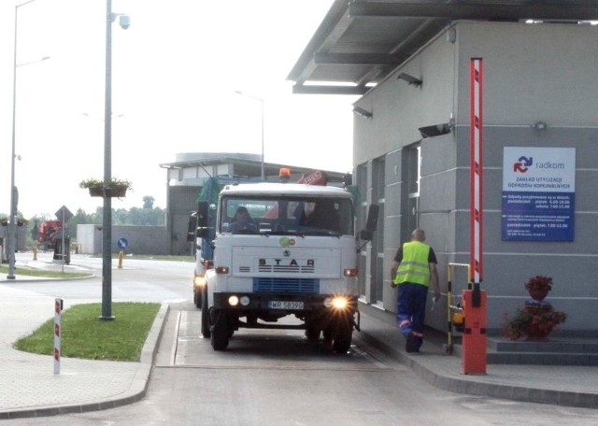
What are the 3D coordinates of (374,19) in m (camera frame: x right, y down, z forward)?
(1.28, -3.31, 20.25)

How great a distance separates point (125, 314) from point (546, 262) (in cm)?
889

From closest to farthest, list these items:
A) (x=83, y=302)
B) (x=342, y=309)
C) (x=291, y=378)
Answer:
(x=291, y=378) < (x=342, y=309) < (x=83, y=302)

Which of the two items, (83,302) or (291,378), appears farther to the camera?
(83,302)

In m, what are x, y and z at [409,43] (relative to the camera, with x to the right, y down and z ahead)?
(2.12, -3.25, 22.73)

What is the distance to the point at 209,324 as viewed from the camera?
62.7 ft

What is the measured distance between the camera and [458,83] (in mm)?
18188

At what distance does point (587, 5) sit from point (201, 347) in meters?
7.95

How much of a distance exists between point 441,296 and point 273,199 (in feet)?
11.1

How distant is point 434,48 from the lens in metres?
19.8

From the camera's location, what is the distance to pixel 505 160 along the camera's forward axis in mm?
18234

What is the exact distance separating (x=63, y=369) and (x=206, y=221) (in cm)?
537

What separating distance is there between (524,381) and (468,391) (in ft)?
2.19

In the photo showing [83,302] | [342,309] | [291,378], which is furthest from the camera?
[83,302]

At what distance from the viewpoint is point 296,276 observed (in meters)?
17.4

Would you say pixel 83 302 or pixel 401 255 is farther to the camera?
pixel 83 302

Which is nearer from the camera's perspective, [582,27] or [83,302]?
[582,27]

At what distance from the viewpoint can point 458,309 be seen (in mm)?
15992

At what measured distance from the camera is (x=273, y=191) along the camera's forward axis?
18.0 m

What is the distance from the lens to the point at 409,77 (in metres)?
20.9

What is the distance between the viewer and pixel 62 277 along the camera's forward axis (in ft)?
143

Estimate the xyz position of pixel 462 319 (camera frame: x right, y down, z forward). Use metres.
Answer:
(1.97, 1.29, 14.34)

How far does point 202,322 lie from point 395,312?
5.30 metres
